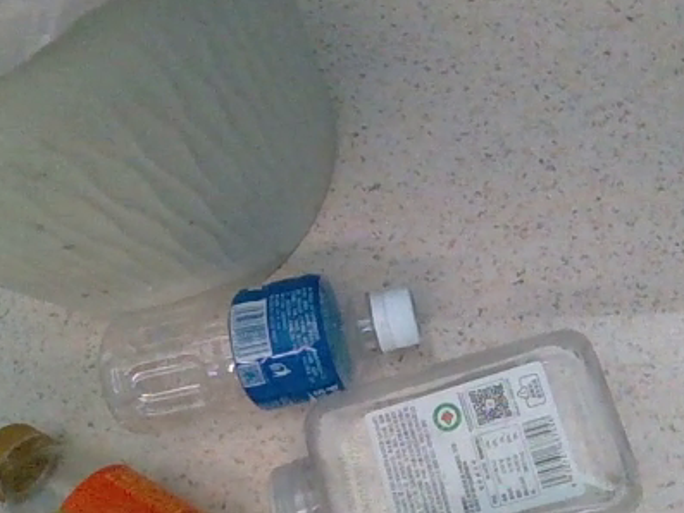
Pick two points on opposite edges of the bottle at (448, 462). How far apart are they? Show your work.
True size ≈ 16.0 cm
Edges: (274, 511), (618, 415)
Apparent size = √((618 − 274)² + (511 − 415)²) = 357 px
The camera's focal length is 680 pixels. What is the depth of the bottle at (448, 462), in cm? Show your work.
Distance from the camera = focal length × true size / apparent size = 680 × 16.0 / 357 = 30.5 cm
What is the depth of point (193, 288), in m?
0.353
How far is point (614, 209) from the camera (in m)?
0.367
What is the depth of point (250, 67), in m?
0.276
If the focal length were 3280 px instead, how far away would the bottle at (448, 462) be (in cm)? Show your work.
Distance from the camera = focal length × true size / apparent size = 3280 × 16.0 / 357 = 147.0 cm
